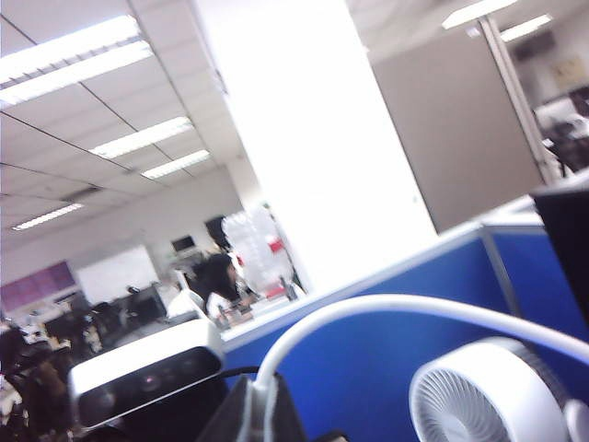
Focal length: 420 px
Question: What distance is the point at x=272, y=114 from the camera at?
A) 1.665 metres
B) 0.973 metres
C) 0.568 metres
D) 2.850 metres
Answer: A

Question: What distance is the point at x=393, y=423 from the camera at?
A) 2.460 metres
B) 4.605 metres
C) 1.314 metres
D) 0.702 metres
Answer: D

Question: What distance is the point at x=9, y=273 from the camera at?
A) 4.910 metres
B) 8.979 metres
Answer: A

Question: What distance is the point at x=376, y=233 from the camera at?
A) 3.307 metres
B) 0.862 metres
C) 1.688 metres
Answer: C

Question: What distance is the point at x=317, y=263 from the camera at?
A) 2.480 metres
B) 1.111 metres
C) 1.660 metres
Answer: C

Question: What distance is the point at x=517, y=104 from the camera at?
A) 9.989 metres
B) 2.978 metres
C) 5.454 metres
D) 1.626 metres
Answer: D

